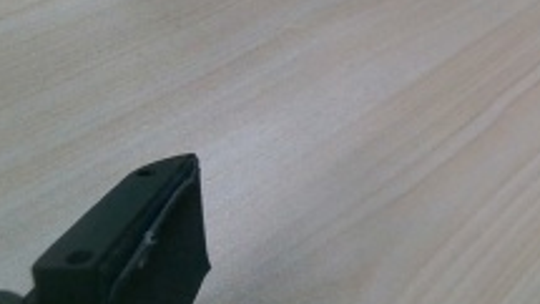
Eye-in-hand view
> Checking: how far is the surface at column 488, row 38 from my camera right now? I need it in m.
0.195 m
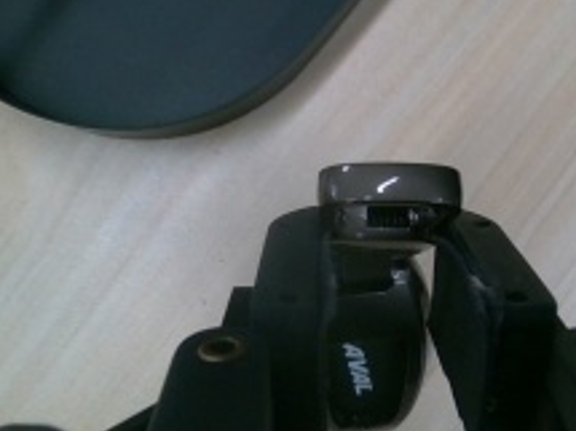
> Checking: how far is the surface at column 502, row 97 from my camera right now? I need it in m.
0.206 m
